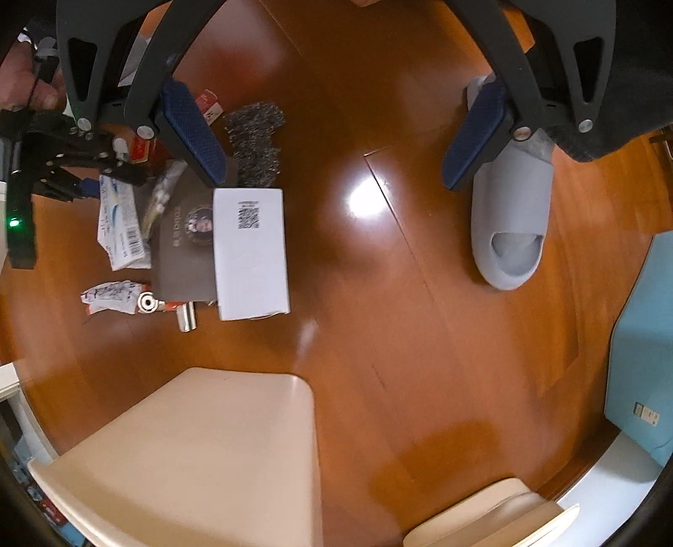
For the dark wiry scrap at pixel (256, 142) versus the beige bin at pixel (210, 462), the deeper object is the dark wiry scrap.
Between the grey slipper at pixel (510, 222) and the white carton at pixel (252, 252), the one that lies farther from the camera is the grey slipper.
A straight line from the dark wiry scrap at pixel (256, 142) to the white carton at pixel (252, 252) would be 135 millimeters long.
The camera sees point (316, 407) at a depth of 265 millimeters.
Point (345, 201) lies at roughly 260 millimeters from the camera.
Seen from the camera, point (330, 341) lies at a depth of 264 millimeters.
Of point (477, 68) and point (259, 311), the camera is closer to point (259, 311).
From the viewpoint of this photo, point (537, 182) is 197 millimeters away.
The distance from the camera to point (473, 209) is 254 millimeters.
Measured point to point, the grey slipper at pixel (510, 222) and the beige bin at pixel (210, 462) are 318 millimeters apart.
